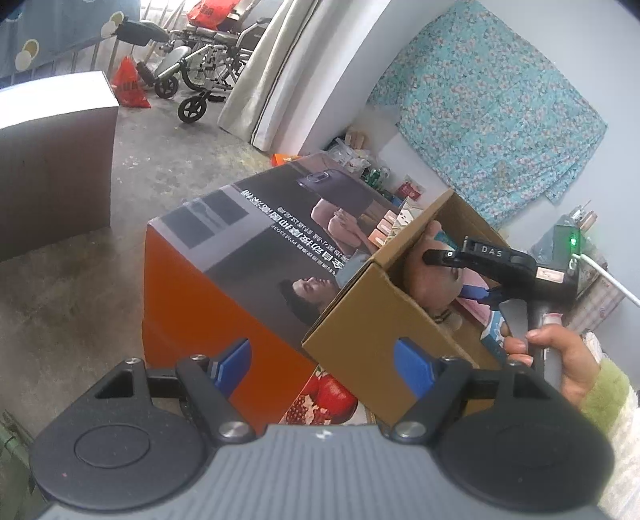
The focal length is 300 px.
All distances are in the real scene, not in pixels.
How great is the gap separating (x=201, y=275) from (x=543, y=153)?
2006 millimetres

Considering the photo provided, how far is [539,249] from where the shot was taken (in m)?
1.53

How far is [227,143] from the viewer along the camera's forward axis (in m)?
1.41

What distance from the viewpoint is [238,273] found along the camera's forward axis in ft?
1.16

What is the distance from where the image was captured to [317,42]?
1163mm

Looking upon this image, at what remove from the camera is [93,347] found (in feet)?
1.73

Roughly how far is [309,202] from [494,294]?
14.04 inches

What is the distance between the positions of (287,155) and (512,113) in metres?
1.41

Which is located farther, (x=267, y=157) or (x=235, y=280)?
(x=267, y=157)

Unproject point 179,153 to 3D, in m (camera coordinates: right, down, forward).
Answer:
(-0.641, -0.530, 1.164)

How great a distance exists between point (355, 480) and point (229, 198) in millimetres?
446

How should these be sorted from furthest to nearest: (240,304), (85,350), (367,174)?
(367,174) > (85,350) > (240,304)

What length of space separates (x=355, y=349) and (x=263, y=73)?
1.54 m

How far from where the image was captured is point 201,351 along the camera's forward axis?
1.362 feet

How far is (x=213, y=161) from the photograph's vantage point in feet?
4.09

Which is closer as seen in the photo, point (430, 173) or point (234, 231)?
point (234, 231)

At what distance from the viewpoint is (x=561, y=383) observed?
0.19 meters

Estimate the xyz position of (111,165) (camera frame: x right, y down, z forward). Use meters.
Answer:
(-0.562, -0.282, 0.616)

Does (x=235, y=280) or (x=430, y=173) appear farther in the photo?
(x=430, y=173)

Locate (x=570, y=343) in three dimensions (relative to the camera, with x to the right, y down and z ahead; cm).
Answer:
(22.1, 6.4, 19.5)

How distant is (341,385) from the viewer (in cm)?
23.6

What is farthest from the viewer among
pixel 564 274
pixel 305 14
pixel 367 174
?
pixel 367 174

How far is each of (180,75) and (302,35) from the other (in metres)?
0.83
